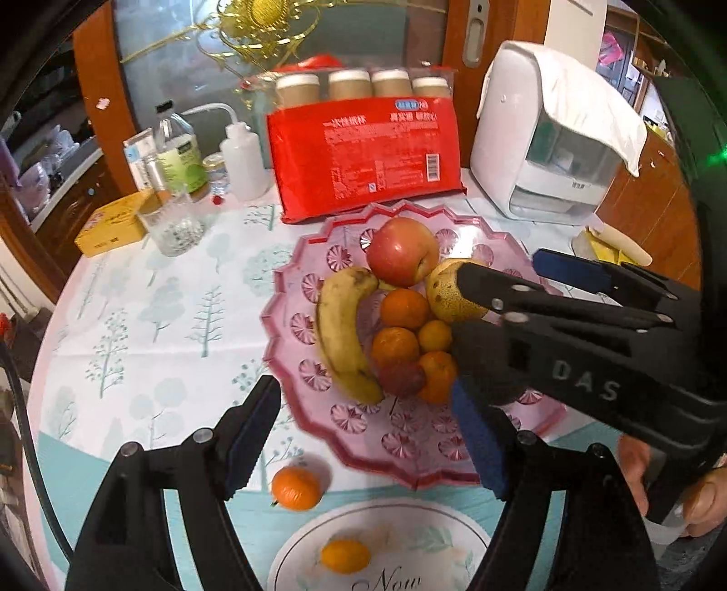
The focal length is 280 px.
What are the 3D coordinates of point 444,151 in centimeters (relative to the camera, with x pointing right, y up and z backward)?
(12.2, 23.3, -35.5)

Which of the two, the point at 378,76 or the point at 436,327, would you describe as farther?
the point at 378,76

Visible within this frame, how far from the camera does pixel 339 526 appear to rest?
17.8 centimetres

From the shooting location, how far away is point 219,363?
0.256 m

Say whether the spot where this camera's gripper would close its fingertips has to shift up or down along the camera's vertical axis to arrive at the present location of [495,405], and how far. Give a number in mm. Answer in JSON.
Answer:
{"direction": "down", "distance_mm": 43}

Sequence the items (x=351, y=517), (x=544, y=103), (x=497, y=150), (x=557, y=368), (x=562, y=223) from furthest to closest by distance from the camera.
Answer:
(x=562, y=223), (x=497, y=150), (x=544, y=103), (x=351, y=517), (x=557, y=368)

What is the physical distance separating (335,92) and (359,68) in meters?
0.056

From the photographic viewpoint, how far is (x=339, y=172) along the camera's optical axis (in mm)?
324

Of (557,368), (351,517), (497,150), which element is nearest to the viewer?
(557,368)

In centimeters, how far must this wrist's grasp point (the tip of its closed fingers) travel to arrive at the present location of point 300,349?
9.7

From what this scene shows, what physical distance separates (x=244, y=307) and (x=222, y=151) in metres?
0.254

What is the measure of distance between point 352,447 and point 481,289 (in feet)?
0.396

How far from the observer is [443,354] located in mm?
230

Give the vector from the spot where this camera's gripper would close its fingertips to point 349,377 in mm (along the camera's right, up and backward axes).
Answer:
(-9, -16, -69)

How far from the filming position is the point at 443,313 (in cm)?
24.3

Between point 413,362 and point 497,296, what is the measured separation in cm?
11.8

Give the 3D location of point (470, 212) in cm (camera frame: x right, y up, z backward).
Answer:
(17.3, 15.3, -40.5)

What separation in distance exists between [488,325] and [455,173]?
0.294m

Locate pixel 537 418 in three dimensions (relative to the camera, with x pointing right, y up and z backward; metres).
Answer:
(0.136, -0.085, -0.173)

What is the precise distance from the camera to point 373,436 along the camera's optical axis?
0.182 meters

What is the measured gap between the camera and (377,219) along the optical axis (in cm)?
29.1

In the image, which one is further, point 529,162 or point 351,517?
point 529,162

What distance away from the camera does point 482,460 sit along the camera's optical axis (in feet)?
0.255

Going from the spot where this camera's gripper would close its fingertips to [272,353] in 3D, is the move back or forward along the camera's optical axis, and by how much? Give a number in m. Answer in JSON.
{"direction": "forward", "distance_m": 0.061}

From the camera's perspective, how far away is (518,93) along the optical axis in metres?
0.246

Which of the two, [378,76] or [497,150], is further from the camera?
[497,150]

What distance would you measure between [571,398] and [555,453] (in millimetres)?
19
